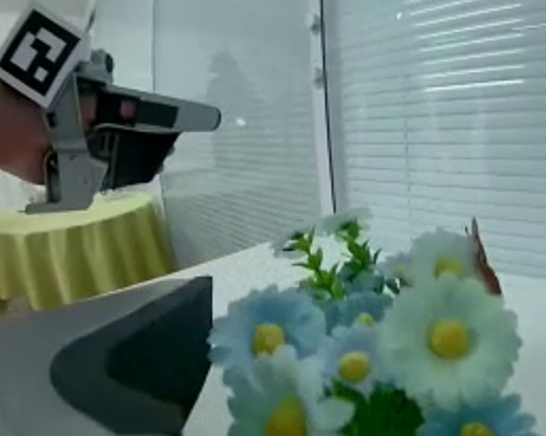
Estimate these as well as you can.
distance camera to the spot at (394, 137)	47.4 centimeters
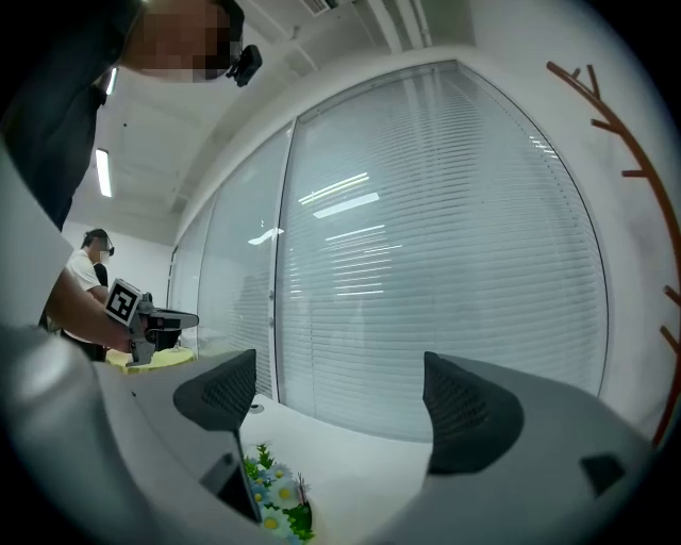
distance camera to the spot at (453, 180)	33.0 centimeters
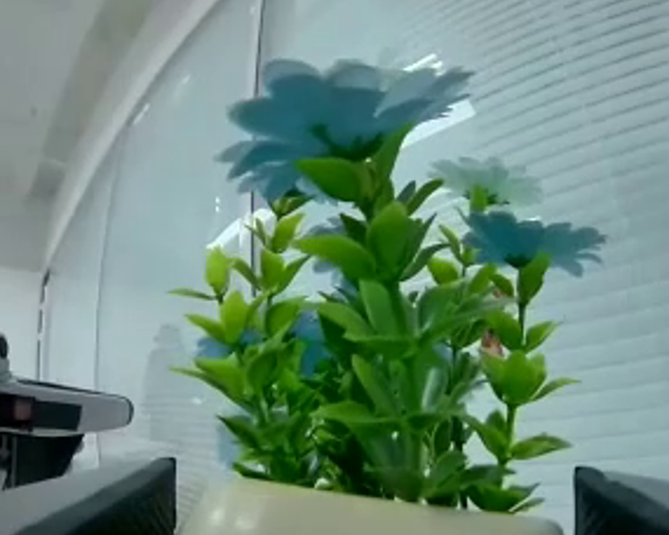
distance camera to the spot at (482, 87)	36.3 centimeters
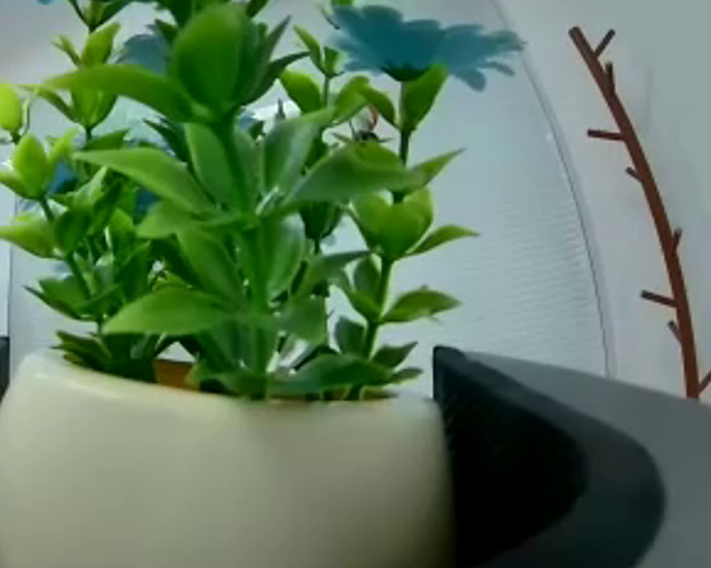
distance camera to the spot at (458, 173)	100.4 centimeters
